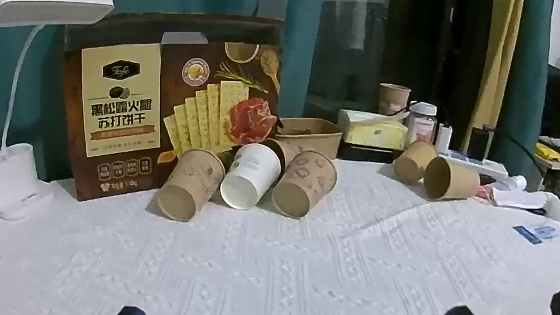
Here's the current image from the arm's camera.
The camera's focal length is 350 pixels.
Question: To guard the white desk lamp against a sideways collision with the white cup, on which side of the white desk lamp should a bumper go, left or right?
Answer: right

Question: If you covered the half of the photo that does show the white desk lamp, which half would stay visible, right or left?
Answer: right

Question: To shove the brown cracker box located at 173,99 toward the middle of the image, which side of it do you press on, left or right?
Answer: left

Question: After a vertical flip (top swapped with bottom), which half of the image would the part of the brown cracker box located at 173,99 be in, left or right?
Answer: left

